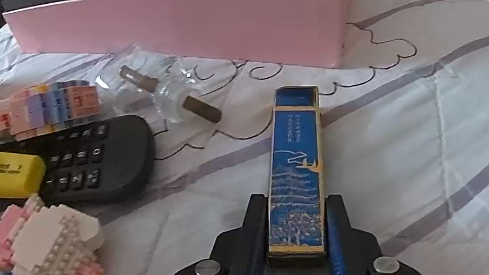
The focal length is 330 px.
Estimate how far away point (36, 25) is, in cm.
19.3
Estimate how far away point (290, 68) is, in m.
0.18
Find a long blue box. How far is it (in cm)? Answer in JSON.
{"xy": [297, 173], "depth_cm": 11.7}
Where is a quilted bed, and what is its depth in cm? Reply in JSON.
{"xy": [434, 131], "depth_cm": 14.3}
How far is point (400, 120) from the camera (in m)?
0.15
